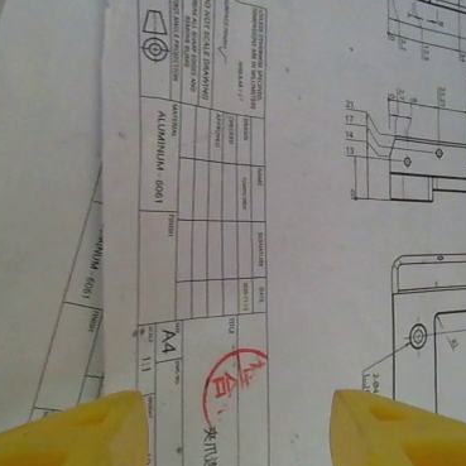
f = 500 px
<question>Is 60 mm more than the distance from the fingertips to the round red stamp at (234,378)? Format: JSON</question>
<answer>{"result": true}</answer>
